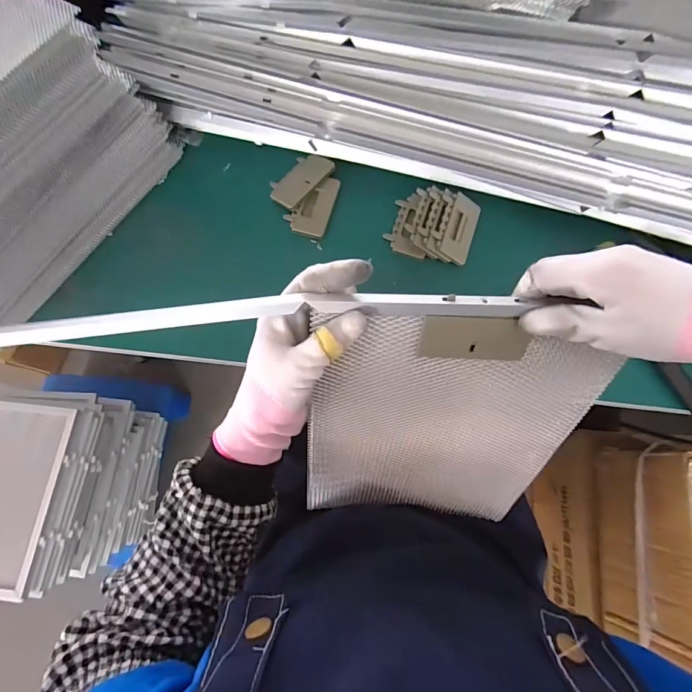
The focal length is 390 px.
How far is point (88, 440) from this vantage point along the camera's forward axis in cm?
65.2

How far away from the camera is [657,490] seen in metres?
0.57

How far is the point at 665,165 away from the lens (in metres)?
0.45

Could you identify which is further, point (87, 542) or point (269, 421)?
point (87, 542)

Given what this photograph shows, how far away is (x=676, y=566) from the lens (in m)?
0.53

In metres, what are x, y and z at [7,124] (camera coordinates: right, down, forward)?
(-0.303, -0.199, 0.349)

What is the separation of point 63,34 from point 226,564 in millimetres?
483

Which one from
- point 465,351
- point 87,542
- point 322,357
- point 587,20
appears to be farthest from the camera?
point 87,542

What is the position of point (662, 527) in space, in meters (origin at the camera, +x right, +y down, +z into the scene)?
(0.449, 0.258, 0.551)

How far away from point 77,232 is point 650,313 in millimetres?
569

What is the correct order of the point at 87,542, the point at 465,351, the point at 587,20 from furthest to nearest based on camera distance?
the point at 87,542, the point at 587,20, the point at 465,351

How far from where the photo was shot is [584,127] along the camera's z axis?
1.499ft

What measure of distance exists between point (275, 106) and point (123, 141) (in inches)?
7.14

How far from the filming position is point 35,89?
35.1 centimetres

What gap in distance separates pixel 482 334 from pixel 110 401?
742mm

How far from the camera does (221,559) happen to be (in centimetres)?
31.8

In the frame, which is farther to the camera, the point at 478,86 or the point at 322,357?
the point at 478,86

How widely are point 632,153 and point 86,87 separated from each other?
0.59 meters

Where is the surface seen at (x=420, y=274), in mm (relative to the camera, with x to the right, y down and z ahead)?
(95, -91, 493)

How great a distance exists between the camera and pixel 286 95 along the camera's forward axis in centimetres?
45.2

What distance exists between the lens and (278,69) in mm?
462

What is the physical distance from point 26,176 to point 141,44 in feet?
0.70
